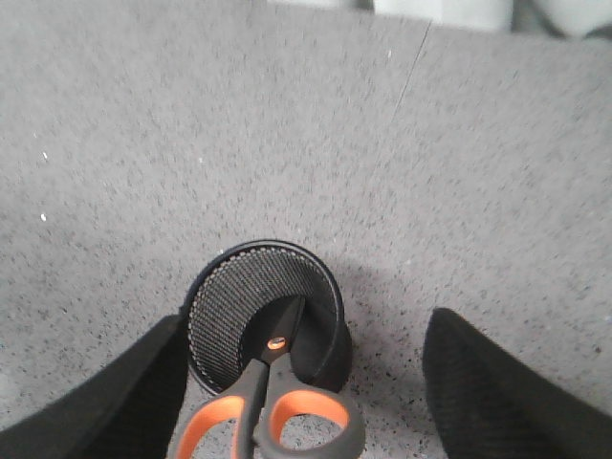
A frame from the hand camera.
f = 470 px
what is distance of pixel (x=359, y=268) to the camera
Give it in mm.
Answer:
It's 352 mm away.
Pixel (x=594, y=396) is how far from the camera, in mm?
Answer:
Maybe 287 mm.
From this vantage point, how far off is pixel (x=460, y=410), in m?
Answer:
0.094 m.
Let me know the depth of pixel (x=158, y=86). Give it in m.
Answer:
Pixel (x=158, y=86) sits about 0.478 m away.
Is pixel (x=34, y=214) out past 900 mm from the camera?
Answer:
No.
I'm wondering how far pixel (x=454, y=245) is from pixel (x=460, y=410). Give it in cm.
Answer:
Somewhere around 26.5 cm.
